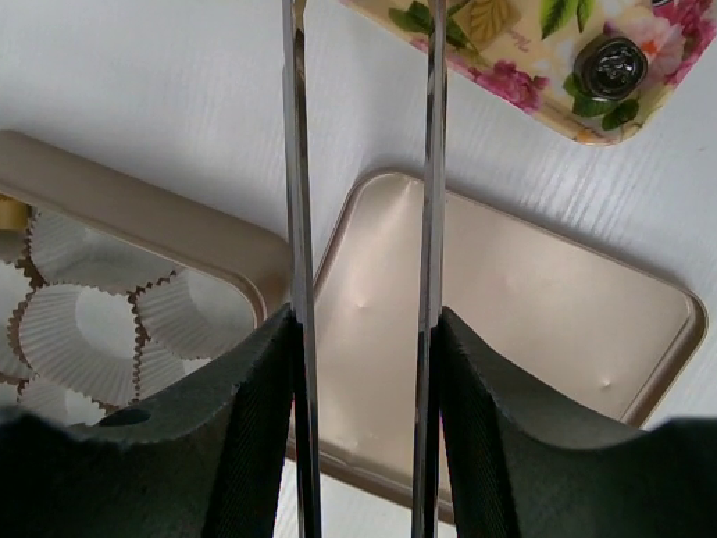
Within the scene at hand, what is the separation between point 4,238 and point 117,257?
0.186 feet

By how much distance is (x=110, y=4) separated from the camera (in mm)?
248

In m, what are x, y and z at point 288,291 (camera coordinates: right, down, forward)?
(-0.035, 0.011, 0.275)

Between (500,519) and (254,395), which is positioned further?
(254,395)

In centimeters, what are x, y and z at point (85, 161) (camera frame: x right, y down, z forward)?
(-13.8, -5.4, 27.6)

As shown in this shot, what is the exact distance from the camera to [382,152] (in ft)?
0.839

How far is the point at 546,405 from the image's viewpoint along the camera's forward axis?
0.274 feet

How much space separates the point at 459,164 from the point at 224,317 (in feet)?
0.477

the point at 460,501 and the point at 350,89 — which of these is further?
the point at 350,89

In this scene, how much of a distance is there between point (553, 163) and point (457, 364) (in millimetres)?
171

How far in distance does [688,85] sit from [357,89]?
14.4cm

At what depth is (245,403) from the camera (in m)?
0.086

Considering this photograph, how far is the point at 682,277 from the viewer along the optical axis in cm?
25.7

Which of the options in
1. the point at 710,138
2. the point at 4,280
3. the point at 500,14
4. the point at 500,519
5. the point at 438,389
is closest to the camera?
the point at 500,519

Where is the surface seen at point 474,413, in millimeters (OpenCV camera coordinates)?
(18, 23, 86)

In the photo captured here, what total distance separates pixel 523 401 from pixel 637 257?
0.205 m

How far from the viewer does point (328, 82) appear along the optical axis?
247mm

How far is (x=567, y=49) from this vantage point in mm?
224

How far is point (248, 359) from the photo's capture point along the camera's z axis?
0.105 metres

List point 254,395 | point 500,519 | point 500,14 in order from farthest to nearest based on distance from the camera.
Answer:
point 500,14
point 254,395
point 500,519

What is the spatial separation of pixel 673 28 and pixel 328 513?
0.323 meters

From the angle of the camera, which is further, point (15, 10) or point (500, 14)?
point (15, 10)

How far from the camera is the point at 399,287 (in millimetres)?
281
